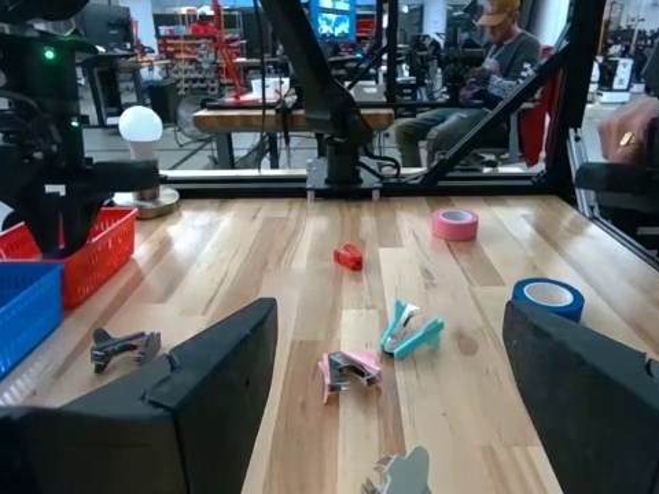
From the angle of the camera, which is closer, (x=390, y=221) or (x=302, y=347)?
(x=302, y=347)

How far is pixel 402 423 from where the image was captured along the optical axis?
30.5 cm

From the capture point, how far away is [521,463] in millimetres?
270

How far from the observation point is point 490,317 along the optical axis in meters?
0.41

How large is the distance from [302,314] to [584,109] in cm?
56.6

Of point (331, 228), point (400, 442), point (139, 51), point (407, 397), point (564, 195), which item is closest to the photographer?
point (400, 442)

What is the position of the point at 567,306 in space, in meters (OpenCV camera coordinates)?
(0.213, 0.054, 0.385)

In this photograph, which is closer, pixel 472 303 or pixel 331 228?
pixel 472 303

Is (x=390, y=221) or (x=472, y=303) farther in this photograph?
(x=390, y=221)

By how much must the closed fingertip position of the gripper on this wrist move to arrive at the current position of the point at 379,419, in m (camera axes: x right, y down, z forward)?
(0.020, 0.101, 0.202)

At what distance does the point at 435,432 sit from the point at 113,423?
0.29 metres

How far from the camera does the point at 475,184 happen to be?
2.417 ft

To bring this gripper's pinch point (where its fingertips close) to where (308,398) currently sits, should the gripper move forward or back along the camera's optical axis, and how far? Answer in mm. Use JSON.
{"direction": "forward", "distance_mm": 223}

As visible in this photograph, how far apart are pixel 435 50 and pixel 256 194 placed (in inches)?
64.26

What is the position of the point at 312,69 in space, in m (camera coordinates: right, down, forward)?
(-0.024, -0.253, 0.637)

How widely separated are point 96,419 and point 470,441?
0.29m

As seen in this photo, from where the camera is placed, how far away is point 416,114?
2031mm

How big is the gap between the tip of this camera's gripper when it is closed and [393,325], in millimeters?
281

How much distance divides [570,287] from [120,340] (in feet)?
1.34

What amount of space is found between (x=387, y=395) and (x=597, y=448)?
0.27 meters

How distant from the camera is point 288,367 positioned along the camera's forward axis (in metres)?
0.36

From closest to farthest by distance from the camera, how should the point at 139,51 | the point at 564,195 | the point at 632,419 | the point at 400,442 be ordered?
1. the point at 632,419
2. the point at 400,442
3. the point at 564,195
4. the point at 139,51

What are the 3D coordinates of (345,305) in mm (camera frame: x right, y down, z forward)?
(16, 59, 446)

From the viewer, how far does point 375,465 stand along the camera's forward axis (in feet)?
0.91

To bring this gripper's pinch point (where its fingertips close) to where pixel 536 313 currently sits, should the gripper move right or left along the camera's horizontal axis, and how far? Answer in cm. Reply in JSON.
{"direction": "right", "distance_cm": 2.8}

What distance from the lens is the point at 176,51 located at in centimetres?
343.8

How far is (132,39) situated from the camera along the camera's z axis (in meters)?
3.63
